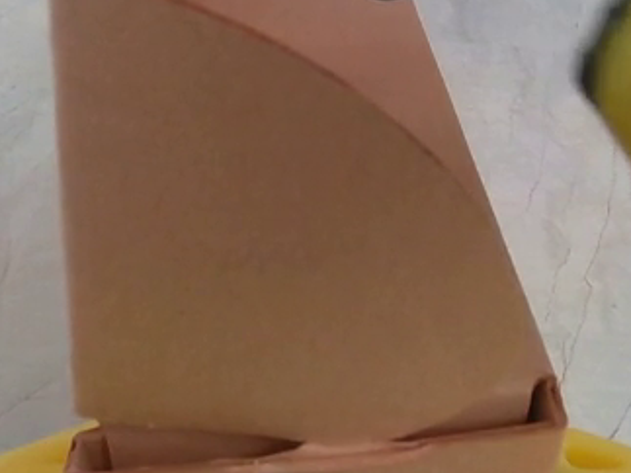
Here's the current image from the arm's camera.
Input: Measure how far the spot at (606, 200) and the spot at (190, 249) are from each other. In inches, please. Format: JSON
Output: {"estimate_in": 10}
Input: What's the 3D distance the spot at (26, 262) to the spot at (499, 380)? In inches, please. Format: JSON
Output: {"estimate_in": 7}
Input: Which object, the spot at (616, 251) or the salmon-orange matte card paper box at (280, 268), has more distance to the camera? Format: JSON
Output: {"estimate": "spot at (616, 251)"}
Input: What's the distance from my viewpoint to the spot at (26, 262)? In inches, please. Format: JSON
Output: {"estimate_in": 9}
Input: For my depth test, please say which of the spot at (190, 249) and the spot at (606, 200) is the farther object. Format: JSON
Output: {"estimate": "spot at (606, 200)"}
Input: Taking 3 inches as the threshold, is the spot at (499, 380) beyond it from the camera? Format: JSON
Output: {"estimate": false}
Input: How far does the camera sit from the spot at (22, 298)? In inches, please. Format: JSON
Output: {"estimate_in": 8}
